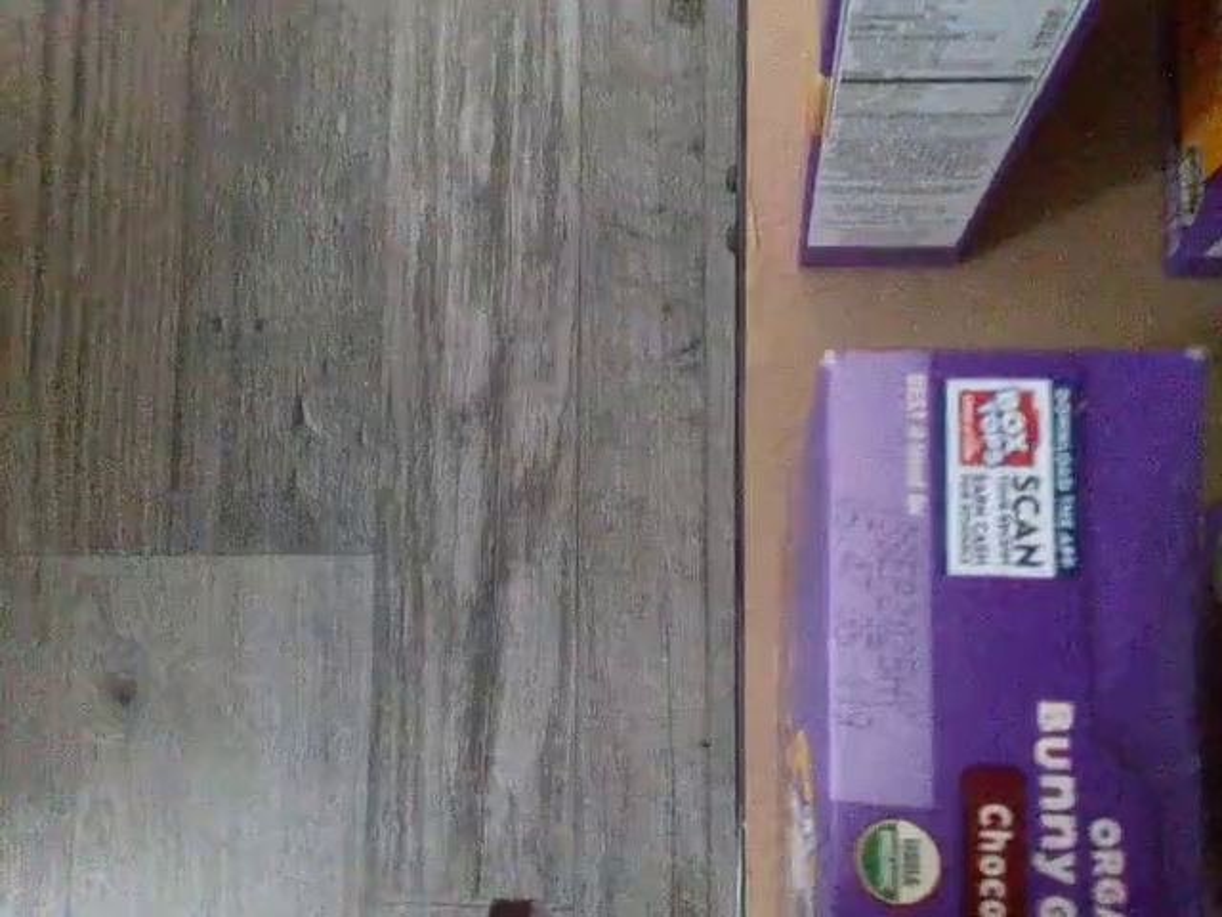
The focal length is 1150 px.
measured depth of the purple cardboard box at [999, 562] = 14.1 cm
